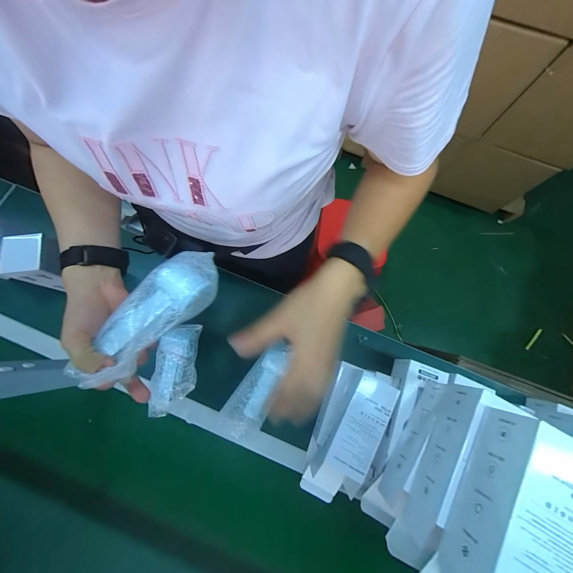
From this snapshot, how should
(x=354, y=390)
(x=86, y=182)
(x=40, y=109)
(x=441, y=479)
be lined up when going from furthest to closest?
(x=354, y=390) > (x=86, y=182) > (x=441, y=479) > (x=40, y=109)

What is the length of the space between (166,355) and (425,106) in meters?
0.55

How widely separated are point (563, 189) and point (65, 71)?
7.917 feet

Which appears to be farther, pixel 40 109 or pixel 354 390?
pixel 354 390

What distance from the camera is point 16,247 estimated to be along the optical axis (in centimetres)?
48.1

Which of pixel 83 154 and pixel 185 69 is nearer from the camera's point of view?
pixel 185 69

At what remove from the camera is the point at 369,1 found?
131mm

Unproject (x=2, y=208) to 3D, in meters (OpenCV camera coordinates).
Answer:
(-0.597, -0.164, 0.537)

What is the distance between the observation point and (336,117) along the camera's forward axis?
0.18 meters

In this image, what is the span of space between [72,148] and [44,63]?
2.29 inches

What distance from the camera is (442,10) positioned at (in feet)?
0.44

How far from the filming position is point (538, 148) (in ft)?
2.88

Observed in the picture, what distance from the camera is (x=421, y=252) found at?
1446 millimetres

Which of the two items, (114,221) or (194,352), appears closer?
(114,221)

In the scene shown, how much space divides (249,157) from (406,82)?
117mm

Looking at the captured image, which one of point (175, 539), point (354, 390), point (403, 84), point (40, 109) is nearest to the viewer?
point (403, 84)

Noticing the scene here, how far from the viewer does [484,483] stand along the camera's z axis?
262 mm

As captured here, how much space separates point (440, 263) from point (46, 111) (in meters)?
1.64

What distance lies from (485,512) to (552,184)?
221.5 centimetres

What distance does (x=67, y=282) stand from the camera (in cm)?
29.9

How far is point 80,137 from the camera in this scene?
0.655ft

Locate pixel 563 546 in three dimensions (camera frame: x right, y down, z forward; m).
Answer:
(0.238, 0.223, 0.220)

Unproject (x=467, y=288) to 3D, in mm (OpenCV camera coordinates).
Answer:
(994, 11, 1408)
